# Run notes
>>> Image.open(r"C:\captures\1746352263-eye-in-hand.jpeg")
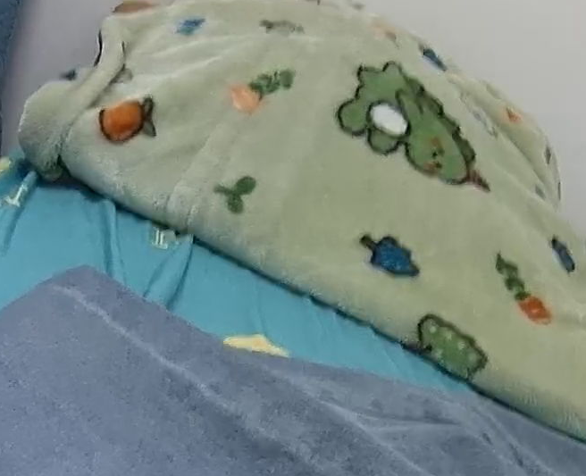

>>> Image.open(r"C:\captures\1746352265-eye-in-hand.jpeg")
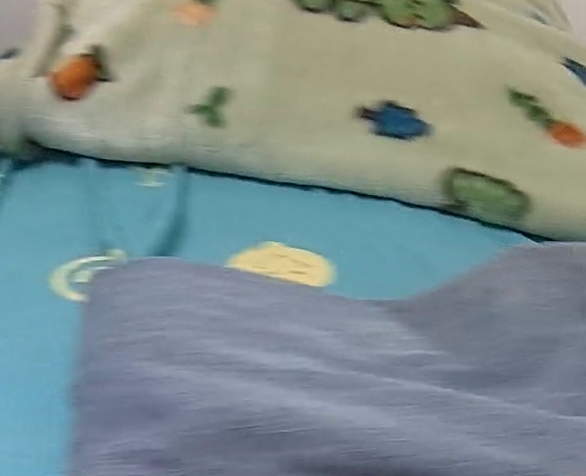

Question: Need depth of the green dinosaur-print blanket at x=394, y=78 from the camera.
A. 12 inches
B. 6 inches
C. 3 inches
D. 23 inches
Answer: D

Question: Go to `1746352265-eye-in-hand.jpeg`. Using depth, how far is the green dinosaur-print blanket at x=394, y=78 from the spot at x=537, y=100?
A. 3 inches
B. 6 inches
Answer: B

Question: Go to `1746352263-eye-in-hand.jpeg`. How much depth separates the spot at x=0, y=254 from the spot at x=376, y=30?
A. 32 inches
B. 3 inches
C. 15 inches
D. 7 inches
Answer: C

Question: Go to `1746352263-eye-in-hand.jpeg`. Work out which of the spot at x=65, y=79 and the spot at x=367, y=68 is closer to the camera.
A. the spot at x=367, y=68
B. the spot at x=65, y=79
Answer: B

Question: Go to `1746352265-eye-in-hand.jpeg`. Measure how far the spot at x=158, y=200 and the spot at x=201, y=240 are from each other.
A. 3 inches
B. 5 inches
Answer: A

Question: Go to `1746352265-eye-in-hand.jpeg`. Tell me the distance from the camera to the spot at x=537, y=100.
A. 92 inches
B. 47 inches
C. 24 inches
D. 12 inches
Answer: C

